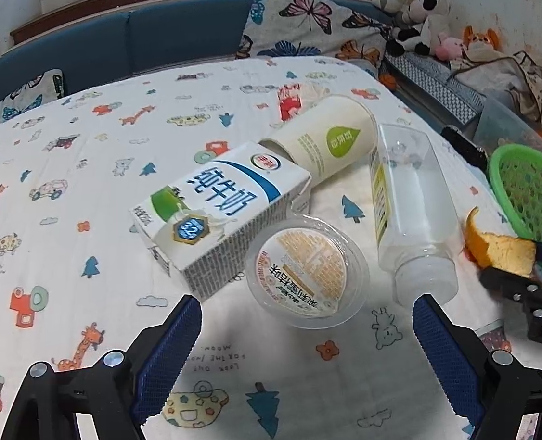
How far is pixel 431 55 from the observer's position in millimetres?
939

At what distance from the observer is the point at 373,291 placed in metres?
0.18

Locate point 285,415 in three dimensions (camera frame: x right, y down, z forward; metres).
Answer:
(0.005, 0.105, 0.134)

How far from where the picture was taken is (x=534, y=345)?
144mm

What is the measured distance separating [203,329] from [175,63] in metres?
1.14

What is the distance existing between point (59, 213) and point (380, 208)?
0.910ft

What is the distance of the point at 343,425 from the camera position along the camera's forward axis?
0.13m

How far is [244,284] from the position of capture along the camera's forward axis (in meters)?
0.19

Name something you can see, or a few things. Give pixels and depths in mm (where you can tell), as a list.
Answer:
- clear plastic bottle (411, 204)
- clear bin (522, 132)
- blue sofa (137, 36): 906 mm
- cream paper cup (325, 144): 209 mm
- white cartoon-print cloth (65, 180): 251 mm
- milk carton (221, 214): 169 mm

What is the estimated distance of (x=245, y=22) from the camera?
96.3cm

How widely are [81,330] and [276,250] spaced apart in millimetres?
143

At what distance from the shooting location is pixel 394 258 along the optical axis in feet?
0.59

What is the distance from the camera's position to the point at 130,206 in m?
0.23

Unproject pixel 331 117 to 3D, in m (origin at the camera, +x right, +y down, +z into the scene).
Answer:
(0.046, -0.080, 0.217)

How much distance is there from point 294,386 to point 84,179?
0.857ft

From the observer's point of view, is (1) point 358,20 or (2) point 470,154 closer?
(2) point 470,154

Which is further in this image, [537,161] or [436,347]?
[537,161]

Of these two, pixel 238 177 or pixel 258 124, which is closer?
pixel 238 177
